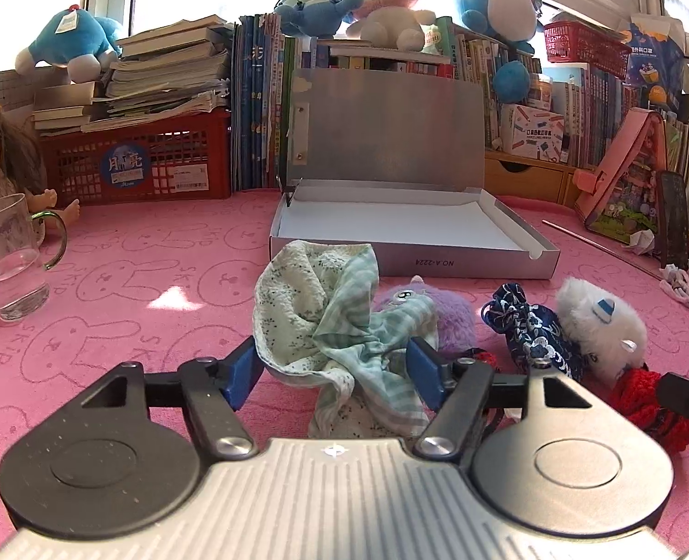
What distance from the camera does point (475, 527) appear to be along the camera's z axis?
4.0 centimetres

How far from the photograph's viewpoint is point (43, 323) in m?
0.209

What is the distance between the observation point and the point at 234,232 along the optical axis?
1.279 ft

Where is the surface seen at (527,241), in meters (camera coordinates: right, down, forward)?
(0.220, -0.044, 0.370)

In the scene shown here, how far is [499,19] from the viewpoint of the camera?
17.92 inches

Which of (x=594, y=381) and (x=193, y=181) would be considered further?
(x=193, y=181)

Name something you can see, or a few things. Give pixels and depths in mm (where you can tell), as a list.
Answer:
- glass mug (8, 259)
- open silver box (411, 262): 306 mm
- crumpled green-and-white cloth (318, 315)
- red crate (139, 163): 465 mm

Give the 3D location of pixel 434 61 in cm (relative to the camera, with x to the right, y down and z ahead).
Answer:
(15.0, -35.5, 46.7)

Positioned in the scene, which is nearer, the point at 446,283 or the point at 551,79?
the point at 446,283

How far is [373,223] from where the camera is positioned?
42.1 centimetres

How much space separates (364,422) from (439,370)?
0.133 ft

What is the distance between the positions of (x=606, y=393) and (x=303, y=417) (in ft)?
0.684

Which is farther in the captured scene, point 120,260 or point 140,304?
point 120,260

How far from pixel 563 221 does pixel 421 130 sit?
0.303 metres

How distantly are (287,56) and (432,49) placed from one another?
0.913 ft

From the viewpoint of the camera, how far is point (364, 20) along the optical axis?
0.504 meters

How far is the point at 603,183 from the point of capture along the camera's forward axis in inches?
17.86

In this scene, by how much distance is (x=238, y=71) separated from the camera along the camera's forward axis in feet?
1.407
